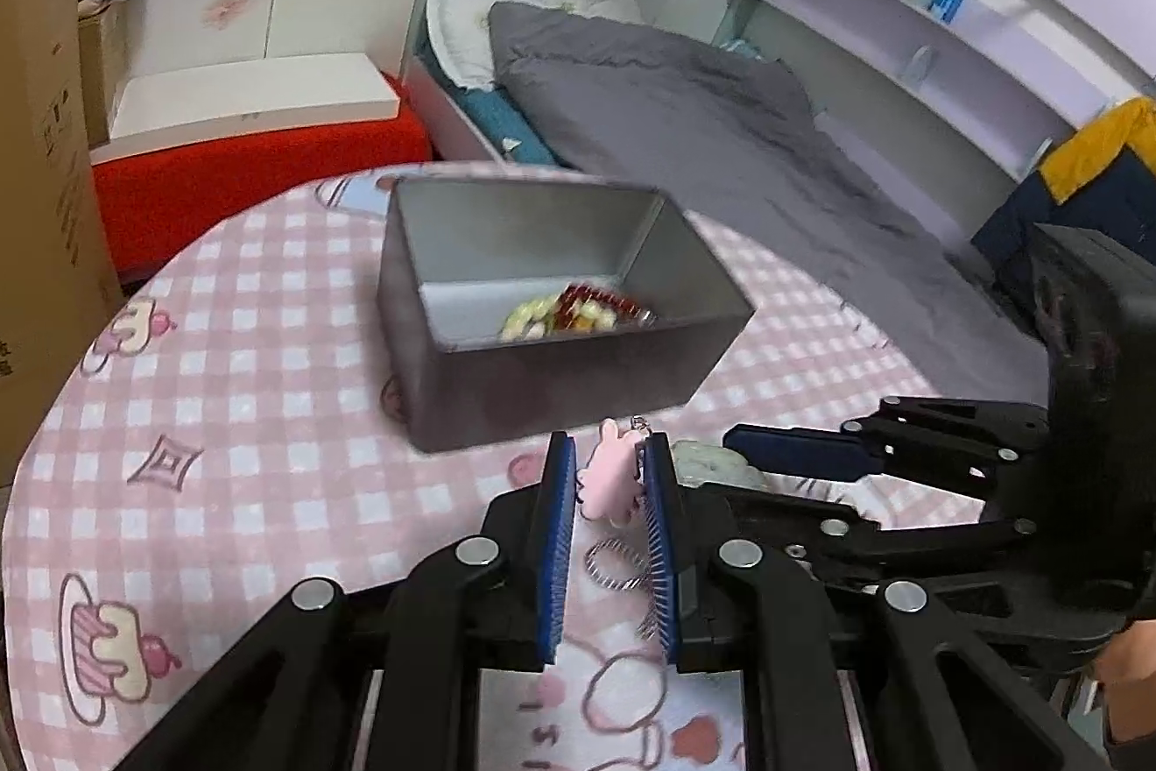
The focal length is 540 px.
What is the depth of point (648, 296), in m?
0.297
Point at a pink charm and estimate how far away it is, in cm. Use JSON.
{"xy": [613, 487], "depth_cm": 12.1}
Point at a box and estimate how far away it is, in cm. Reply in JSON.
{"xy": [553, 378], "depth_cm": 19.5}
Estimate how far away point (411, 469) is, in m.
0.192
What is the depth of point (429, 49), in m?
1.123
